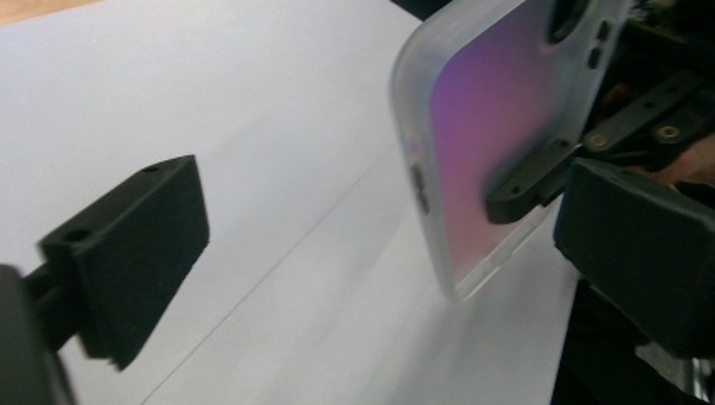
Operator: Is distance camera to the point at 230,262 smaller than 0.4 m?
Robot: Yep
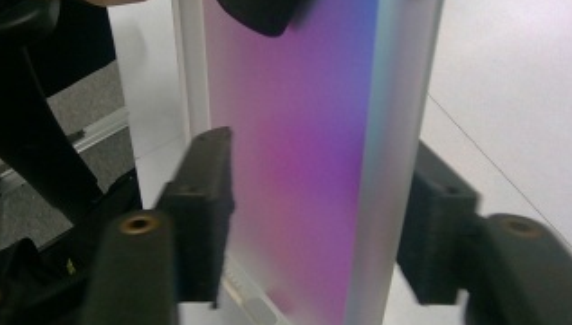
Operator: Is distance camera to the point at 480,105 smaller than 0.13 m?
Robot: Nope
